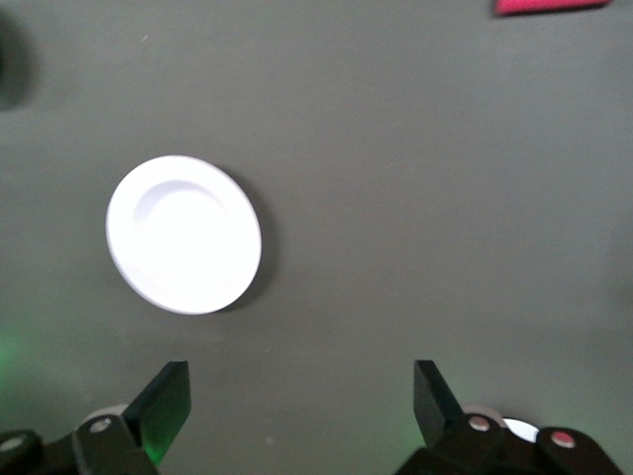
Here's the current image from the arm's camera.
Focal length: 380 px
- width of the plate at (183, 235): 217mm
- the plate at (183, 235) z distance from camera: 540mm
